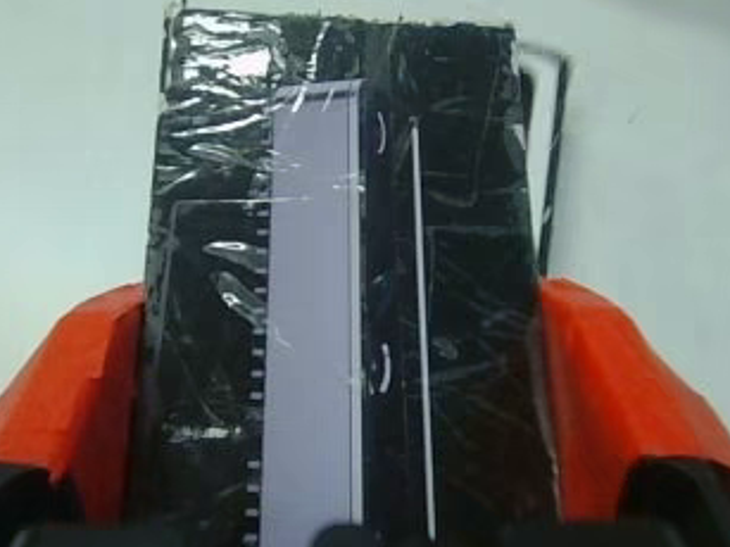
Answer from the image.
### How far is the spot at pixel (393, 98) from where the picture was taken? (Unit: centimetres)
~13.1 centimetres

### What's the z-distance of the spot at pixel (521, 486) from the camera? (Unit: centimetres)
~9.9 centimetres

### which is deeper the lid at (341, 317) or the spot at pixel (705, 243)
the spot at pixel (705, 243)

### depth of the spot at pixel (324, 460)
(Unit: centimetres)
~10.0 centimetres

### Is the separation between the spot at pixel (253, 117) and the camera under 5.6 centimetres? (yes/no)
no

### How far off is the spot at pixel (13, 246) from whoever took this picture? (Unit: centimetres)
~19.9 centimetres

